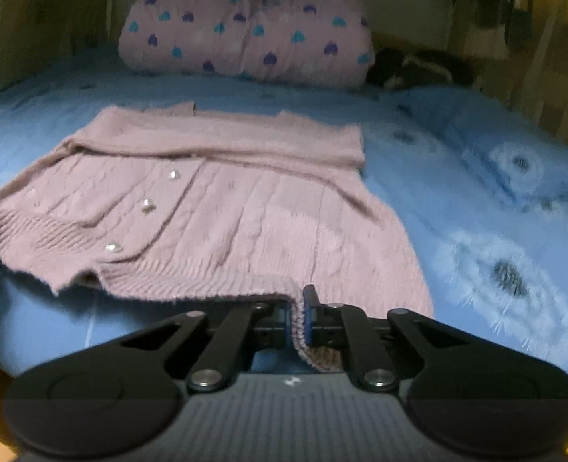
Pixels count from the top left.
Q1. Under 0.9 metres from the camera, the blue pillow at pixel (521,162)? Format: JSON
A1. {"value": true}

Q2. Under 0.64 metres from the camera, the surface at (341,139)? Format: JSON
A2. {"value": true}

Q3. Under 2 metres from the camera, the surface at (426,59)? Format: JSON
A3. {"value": true}

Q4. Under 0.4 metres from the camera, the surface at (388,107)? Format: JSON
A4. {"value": false}

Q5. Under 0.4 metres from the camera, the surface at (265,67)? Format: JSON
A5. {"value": false}

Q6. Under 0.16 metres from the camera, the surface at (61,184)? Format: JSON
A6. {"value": false}

